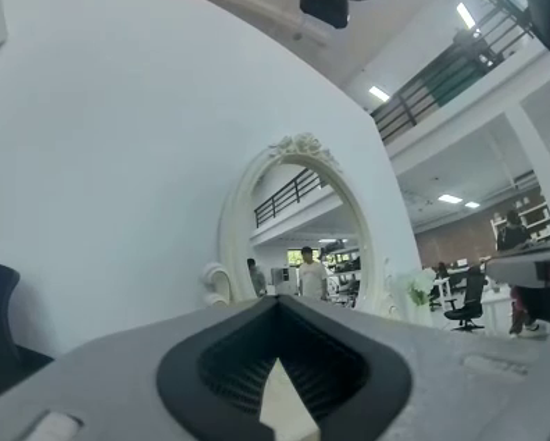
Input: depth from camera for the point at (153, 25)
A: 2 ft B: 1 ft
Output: A
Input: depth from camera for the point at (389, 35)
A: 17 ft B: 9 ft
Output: B
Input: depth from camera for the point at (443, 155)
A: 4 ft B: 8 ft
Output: B
